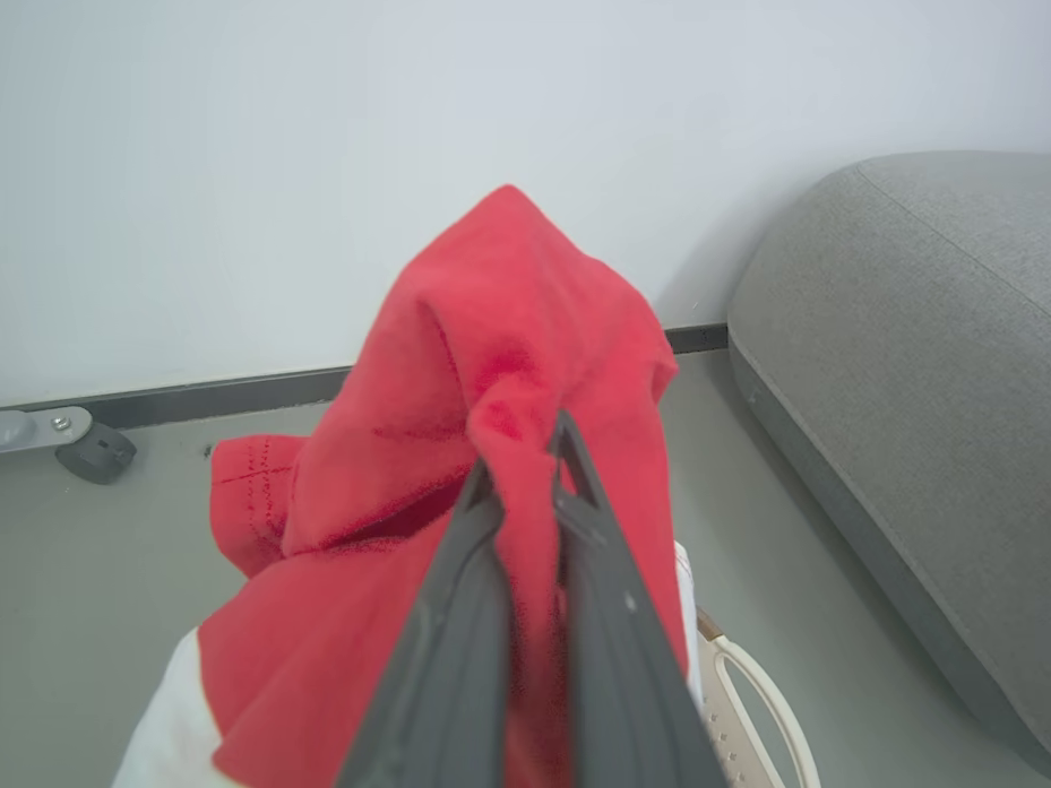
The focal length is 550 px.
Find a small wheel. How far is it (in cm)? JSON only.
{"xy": [98, 456], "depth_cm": 51.8}
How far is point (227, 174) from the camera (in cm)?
43.1
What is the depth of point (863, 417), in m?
0.508
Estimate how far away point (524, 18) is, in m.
0.412
